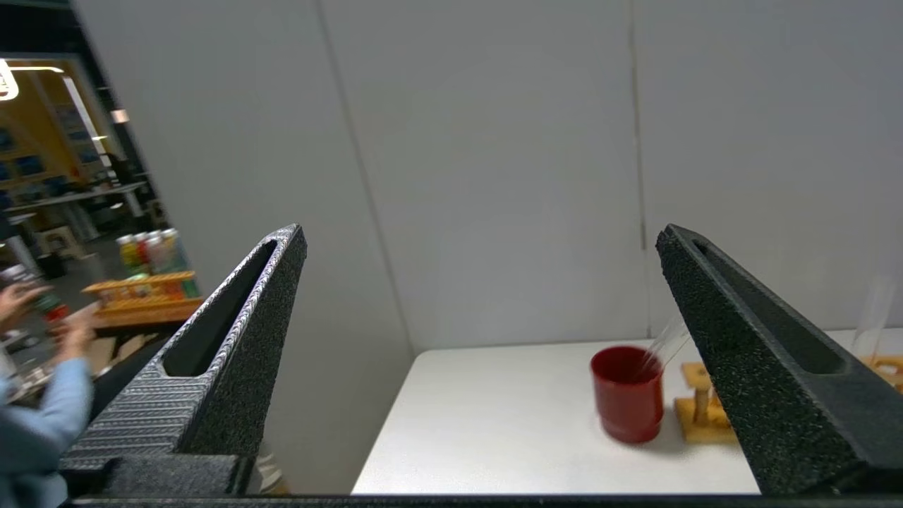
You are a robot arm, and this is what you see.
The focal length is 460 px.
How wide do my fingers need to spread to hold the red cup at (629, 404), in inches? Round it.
3

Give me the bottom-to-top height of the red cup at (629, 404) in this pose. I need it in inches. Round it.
3

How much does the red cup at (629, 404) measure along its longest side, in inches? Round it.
4

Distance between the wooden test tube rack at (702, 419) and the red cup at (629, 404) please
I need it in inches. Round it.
4

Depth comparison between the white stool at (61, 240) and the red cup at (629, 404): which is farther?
white stool

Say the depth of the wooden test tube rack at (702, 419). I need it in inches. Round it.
20

